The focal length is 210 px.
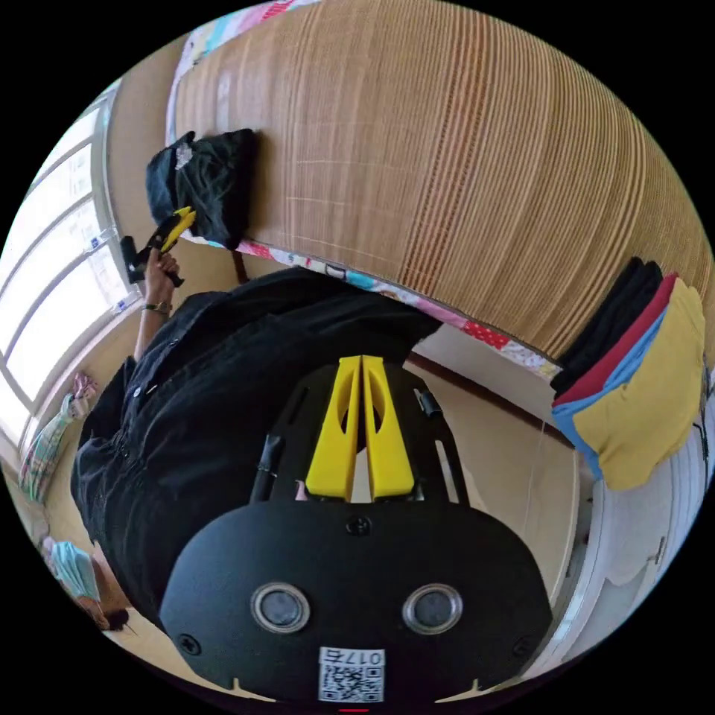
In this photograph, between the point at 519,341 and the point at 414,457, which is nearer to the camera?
the point at 414,457

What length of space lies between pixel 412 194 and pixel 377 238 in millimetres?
99

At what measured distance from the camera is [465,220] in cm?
24.1

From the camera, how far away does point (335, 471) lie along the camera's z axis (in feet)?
0.206

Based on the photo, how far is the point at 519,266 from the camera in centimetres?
23.8

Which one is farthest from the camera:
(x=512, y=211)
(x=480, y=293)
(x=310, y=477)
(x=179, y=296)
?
(x=179, y=296)

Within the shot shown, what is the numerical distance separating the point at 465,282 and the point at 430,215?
0.121m

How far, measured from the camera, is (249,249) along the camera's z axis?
0.496 meters

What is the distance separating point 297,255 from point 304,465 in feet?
1.585

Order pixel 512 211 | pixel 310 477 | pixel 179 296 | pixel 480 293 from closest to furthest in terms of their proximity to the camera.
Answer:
pixel 310 477 → pixel 512 211 → pixel 480 293 → pixel 179 296

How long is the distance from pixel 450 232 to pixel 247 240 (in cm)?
51.1

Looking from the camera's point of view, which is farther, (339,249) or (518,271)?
(339,249)

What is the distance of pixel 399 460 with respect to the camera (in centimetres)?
6.6

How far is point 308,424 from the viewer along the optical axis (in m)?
0.077

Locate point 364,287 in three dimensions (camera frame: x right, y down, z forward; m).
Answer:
(0.012, -0.162, 0.418)

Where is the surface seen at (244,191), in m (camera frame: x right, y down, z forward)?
(-0.262, -0.398, 0.339)

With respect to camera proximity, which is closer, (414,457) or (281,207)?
(414,457)

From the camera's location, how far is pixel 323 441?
0.072m

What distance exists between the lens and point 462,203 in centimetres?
22.7

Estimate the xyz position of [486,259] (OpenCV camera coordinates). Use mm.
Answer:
(196, -161, 260)

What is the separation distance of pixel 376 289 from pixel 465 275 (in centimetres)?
17.4

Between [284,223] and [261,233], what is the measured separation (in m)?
0.095

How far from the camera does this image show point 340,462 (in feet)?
0.215
